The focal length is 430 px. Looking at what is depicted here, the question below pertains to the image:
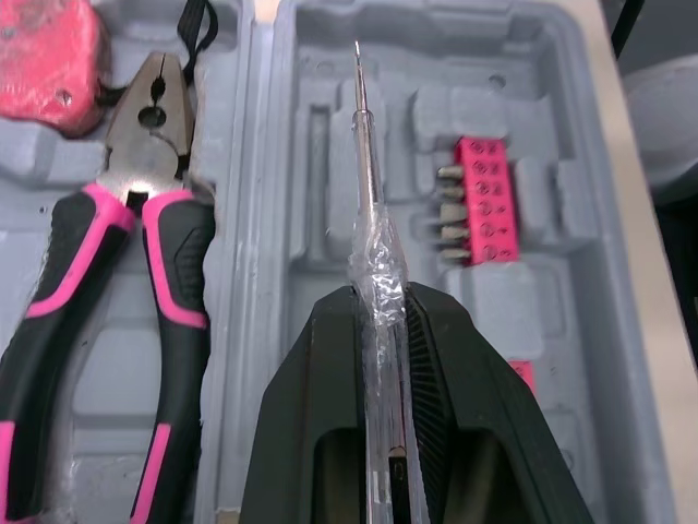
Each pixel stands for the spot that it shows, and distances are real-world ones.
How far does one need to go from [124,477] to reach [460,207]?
132 millimetres

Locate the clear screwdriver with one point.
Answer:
[365, 142]

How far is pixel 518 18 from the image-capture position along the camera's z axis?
0.552ft

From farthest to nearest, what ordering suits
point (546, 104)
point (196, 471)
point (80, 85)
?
point (546, 104) → point (80, 85) → point (196, 471)

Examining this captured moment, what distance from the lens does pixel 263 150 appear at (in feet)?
0.468

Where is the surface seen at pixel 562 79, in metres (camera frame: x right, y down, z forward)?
(0.083, -0.073, 0.163)

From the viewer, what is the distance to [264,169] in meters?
0.141

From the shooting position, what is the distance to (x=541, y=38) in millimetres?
171

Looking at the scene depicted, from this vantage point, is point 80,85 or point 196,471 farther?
point 80,85

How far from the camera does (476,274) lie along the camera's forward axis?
135mm

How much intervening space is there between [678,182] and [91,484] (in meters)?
0.308

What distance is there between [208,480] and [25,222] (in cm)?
10.1

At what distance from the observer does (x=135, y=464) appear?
122 mm

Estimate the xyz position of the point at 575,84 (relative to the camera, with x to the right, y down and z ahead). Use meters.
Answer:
(0.086, -0.069, 0.159)

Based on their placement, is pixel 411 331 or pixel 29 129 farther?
pixel 29 129

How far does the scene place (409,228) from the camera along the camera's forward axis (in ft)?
0.481

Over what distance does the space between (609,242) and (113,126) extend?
6.67 inches

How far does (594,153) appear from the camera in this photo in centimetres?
15.0
